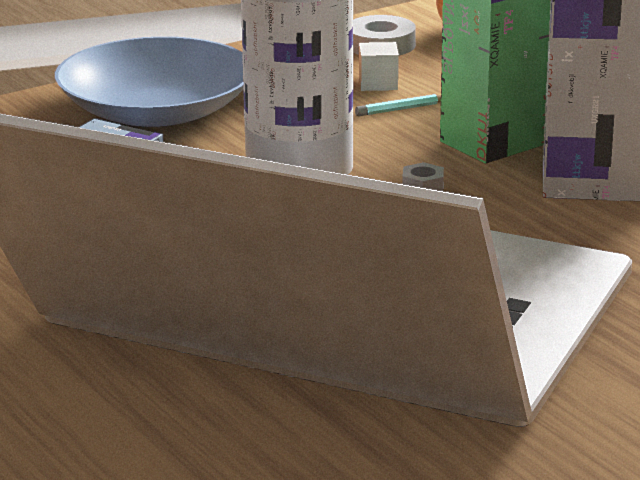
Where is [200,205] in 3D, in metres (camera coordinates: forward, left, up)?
(1.093, 0.070, 0.020)

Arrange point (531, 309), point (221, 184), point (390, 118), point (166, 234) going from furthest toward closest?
point (390, 118), point (531, 309), point (166, 234), point (221, 184)

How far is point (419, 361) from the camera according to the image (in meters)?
1.149

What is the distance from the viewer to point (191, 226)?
111.7 cm

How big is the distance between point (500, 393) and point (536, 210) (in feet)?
1.104

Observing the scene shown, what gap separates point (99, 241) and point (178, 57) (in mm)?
555

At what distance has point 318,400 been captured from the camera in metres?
1.200

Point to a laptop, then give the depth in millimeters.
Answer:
[296, 270], 1114 millimeters

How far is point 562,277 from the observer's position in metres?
1.326

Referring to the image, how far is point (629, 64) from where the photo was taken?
1419 mm

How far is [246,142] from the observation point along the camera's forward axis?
1513 mm

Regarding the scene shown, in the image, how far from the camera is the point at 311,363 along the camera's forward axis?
1.204 metres

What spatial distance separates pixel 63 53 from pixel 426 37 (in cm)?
147.9

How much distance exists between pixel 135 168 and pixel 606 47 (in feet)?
1.550

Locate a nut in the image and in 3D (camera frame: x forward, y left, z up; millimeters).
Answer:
[424, 176], at (1494, -83, 51)

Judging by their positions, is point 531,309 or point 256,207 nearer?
point 256,207

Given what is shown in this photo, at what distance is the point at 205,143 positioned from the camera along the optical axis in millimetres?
1579

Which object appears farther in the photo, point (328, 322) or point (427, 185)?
point (427, 185)

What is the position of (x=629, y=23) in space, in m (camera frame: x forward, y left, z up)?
(1.405, -0.232, 0.162)
